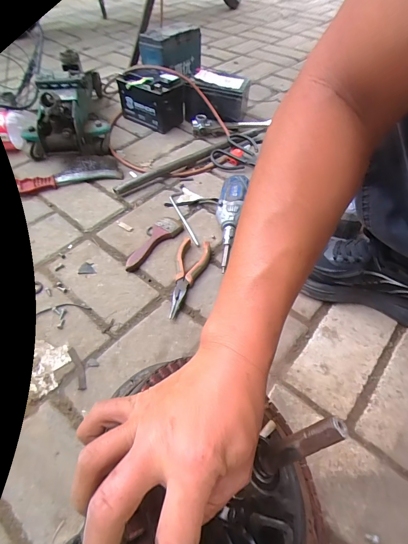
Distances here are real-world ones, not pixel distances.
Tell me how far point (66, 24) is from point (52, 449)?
1.604 meters

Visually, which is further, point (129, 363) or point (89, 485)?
point (129, 363)

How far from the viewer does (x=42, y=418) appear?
1.229 feet

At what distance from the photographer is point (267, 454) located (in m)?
0.232

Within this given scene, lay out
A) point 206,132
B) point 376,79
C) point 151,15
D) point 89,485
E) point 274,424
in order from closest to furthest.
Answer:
point 89,485 → point 376,79 → point 274,424 → point 206,132 → point 151,15

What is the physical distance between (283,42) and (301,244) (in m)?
1.330

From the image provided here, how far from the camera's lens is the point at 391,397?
398 mm

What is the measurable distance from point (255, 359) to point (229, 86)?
74.9 centimetres

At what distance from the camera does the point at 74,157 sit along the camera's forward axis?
655 mm

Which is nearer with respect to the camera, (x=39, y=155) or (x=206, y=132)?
(x=39, y=155)

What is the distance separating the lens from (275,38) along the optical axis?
1247mm

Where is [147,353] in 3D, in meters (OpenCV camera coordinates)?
(-0.076, 0.110, 0.427)

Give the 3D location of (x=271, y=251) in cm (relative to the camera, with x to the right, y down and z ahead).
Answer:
(4.8, -1.5, 22.9)

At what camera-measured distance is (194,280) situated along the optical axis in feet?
1.625

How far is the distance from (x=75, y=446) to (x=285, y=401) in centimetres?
25.1

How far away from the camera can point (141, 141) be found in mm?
766

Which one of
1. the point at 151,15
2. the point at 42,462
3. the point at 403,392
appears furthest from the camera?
the point at 151,15

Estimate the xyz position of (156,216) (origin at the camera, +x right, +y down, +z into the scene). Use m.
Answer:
(-0.090, -0.105, 0.603)

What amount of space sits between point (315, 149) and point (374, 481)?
1.131 feet

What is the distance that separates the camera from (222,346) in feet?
0.738

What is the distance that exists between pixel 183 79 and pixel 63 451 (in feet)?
2.538

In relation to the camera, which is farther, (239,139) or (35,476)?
(239,139)

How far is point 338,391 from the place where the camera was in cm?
40.4
